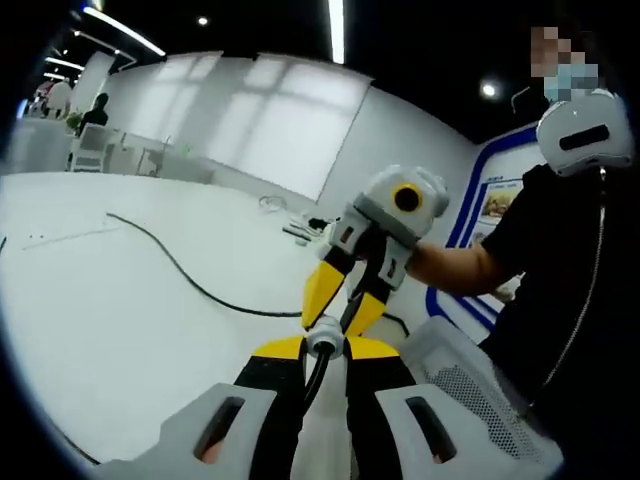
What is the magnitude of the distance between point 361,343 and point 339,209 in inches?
95.46

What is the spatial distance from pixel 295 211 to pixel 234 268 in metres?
2.091

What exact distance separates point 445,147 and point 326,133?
1.539 meters

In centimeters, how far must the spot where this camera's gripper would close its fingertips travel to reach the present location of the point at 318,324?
1.4

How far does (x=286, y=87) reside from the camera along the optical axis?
2196mm

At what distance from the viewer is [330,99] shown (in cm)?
221.0

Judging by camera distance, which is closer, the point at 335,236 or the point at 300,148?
the point at 335,236

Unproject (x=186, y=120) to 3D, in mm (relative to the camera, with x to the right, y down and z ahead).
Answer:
(-2084, -1856, 2315)

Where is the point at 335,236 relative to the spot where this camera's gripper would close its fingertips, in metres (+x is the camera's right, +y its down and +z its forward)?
(0.007, -0.064, 0.065)

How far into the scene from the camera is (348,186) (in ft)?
7.931

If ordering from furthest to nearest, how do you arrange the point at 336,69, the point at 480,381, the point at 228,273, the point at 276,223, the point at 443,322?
the point at 336,69
the point at 276,223
the point at 228,273
the point at 443,322
the point at 480,381

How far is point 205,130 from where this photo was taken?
2349 mm

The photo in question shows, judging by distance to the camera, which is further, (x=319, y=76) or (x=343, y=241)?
(x=319, y=76)

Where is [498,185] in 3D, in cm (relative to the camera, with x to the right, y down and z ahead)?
(180.6, -59.1, 157.4)

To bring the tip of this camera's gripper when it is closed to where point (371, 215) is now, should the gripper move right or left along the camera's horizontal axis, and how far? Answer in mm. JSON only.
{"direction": "right", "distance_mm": 45}

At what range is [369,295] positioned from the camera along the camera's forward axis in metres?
0.155

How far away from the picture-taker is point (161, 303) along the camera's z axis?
0.242 meters

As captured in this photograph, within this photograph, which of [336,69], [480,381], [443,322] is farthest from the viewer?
[336,69]

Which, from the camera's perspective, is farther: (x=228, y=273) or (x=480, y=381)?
(x=228, y=273)

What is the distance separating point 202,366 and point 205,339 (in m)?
0.049

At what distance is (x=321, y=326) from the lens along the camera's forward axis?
119 mm

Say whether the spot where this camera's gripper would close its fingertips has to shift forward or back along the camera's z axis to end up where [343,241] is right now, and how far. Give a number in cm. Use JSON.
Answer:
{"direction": "forward", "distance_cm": 6.5}

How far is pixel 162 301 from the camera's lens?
246 millimetres

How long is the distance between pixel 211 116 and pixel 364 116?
210.6cm

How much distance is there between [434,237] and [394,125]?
149.1cm

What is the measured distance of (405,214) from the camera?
192 mm

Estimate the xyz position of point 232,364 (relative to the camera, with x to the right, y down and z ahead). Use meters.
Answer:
(-0.116, 0.155, 0.219)
